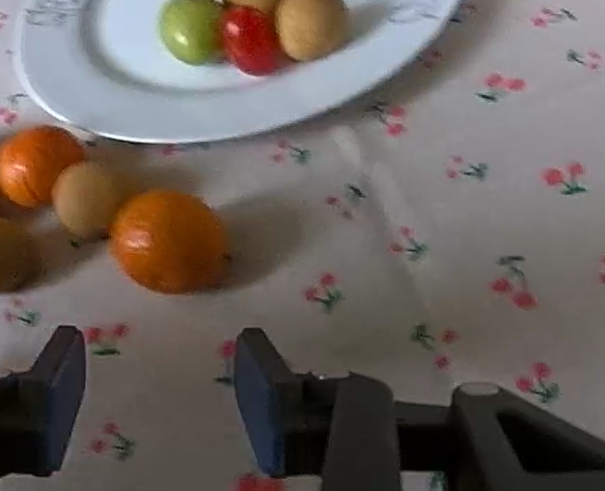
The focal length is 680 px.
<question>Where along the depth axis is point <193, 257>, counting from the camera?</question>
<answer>Depth: 19.8 cm.</answer>
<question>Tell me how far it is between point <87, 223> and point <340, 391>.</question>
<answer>Roughly 15.1 cm in a straight line.</answer>
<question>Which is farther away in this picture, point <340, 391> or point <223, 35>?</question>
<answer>I'd go with point <223, 35>.</answer>
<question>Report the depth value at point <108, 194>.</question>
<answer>22.1 cm, roughly.</answer>
